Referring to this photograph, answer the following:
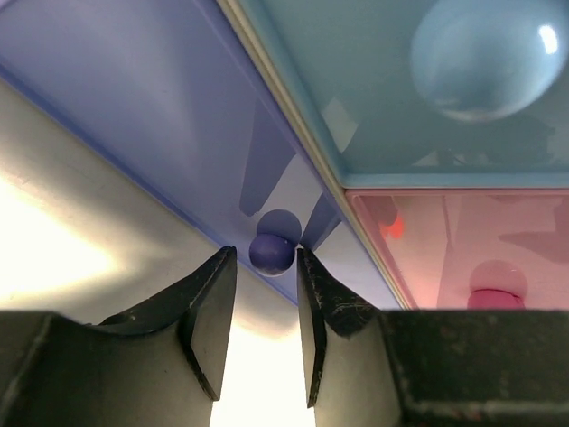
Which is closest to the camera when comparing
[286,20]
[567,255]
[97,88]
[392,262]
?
[286,20]

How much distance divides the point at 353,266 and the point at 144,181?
9.4cm

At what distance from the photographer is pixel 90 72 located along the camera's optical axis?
91 millimetres

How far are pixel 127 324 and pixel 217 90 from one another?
0.06m

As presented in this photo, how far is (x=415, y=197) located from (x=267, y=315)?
0.14 m

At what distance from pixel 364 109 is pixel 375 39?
0.060 ft

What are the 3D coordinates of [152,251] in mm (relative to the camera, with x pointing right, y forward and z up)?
(-54, 143, -15)

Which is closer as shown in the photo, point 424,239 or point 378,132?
point 378,132

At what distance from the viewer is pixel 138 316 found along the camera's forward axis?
0.245 feet

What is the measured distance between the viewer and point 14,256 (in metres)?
0.10

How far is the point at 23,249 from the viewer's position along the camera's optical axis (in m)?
0.10

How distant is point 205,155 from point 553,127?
90 mm

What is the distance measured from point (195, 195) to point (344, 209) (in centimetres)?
5.5

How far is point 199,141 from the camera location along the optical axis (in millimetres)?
106

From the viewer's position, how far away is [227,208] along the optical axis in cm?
13.7

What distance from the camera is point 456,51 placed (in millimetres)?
64

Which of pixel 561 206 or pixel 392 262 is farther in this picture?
pixel 392 262

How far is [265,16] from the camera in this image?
0.07 meters

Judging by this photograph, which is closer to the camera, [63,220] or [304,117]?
[304,117]

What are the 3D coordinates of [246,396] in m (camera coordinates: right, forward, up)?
(-0.022, 0.200, -0.105)

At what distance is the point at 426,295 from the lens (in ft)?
0.57

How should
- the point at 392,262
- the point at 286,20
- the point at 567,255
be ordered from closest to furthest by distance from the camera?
the point at 286,20, the point at 567,255, the point at 392,262

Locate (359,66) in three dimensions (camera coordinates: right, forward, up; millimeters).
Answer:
(16, 75, 31)
